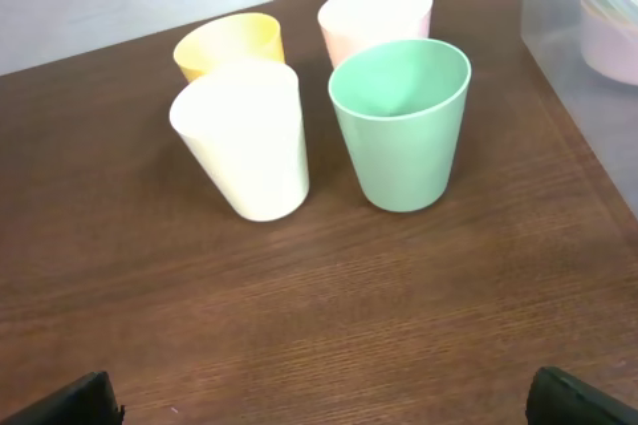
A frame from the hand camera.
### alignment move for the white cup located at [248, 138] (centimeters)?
Left 4.3 centimeters; up 1.8 centimeters

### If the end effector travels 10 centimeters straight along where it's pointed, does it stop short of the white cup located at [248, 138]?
Yep

